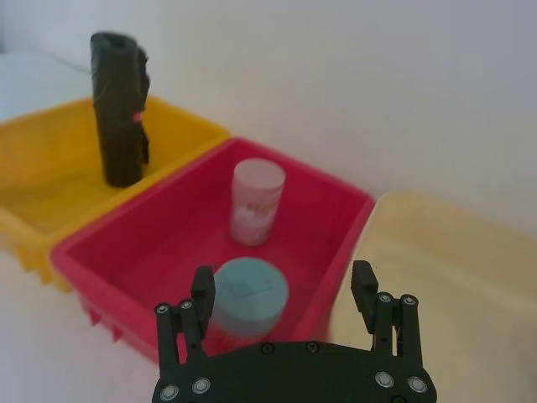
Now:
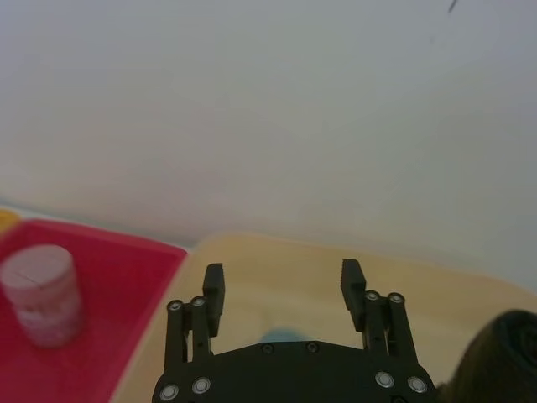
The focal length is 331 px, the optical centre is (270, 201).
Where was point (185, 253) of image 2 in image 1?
[373, 200]
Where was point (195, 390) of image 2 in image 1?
on the gripper
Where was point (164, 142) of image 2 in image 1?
[362, 93]
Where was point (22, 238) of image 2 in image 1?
[231, 153]
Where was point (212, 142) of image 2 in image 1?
[412, 101]
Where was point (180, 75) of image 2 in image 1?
[408, 29]
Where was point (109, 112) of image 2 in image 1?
[321, 56]
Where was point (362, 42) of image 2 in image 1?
out of view
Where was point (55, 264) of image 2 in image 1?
[274, 177]
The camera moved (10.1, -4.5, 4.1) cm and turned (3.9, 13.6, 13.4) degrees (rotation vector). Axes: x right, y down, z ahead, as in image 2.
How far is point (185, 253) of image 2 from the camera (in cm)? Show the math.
In image 1: (373, 200)
Lens distortion: small
With the camera's turn undone = (373, 200) rotated by (-3.9, -13.6, -13.4) degrees = (292, 208)
Disparity in x = 292 - 185 = 107 px
Pixels from centre = 292 - 270 = 22 px
Depth = (focal length * move right - pixels from centre * move ahead) / disparity = (331 * 10.1 - 22 * 4.1) / 107 = (3343.1 - 90.2) / 107 = 3252.9 / 107 = 30.4 cm
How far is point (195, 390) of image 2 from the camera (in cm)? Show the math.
In image 1: it moves with the camera, so can't triangulate
Estimated depth: about 9.8 cm
